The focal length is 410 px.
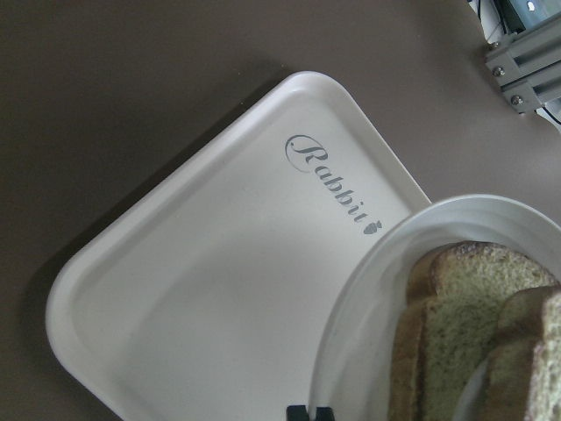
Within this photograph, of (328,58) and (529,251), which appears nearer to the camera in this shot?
(529,251)

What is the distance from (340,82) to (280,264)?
0.456 ft

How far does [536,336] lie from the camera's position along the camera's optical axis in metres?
0.15

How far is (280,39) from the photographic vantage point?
26.8cm

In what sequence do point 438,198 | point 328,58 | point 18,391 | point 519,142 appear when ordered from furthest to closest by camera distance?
point 519,142
point 438,198
point 328,58
point 18,391

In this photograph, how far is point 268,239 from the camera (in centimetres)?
23.6

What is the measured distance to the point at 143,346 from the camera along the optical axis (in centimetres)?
19.3

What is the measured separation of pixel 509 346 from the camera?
16.2cm

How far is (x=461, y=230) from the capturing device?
0.20 meters

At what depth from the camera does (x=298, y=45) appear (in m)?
0.27

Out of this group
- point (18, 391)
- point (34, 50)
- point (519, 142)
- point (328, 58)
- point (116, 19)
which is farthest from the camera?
point (519, 142)

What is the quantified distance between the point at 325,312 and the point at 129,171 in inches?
5.41

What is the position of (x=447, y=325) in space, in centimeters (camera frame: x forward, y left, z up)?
(17.0, -7.0, -4.7)

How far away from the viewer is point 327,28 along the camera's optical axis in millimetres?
291

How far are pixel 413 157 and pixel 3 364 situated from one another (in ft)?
0.92

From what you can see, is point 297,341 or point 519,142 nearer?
point 297,341

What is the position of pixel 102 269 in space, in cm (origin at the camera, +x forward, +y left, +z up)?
(19.0, 8.3, -2.6)

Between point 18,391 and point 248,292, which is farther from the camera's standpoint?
point 248,292

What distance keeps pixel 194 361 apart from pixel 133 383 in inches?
1.16

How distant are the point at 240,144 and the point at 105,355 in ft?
0.43

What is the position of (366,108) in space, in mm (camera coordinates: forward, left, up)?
(296, -62, 76)

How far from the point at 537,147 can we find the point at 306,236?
0.29 m

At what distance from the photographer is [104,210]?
0.20 metres
